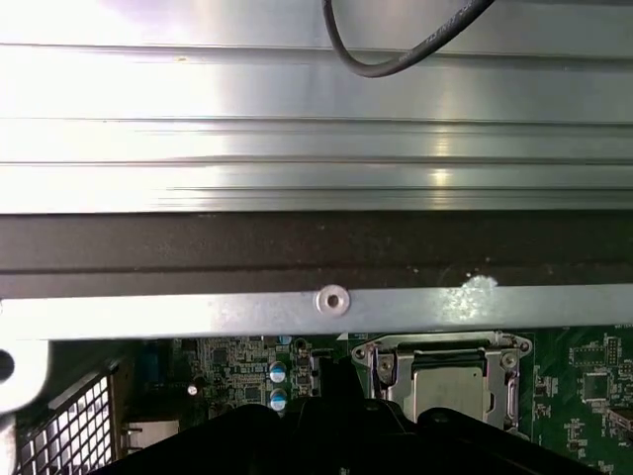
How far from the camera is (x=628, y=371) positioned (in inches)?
9.05

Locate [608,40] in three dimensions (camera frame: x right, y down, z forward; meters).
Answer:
(0.177, -0.123, 0.234)

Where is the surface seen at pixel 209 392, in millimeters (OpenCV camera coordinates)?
(-57, 80, 212)

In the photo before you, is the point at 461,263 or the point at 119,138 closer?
the point at 461,263

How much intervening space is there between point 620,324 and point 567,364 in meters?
0.198

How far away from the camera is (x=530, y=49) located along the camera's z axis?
0.758 ft

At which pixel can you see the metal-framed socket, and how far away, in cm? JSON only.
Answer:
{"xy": [376, 354], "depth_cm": 21.4}

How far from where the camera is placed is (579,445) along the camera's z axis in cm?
22.9

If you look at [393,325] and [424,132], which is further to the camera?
[424,132]

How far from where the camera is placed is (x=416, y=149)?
25.0 centimetres

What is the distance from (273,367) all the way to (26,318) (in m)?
0.164

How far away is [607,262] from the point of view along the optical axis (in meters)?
0.063

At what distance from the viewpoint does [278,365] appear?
0.209 m

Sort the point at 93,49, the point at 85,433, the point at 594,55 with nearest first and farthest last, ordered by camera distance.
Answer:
the point at 85,433 → the point at 93,49 → the point at 594,55

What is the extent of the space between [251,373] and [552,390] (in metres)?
0.174

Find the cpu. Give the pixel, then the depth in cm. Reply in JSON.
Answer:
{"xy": [450, 392], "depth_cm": 21.4}

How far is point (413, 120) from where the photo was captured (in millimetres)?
246

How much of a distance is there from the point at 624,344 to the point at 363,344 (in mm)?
157

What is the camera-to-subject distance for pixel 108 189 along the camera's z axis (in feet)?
0.711
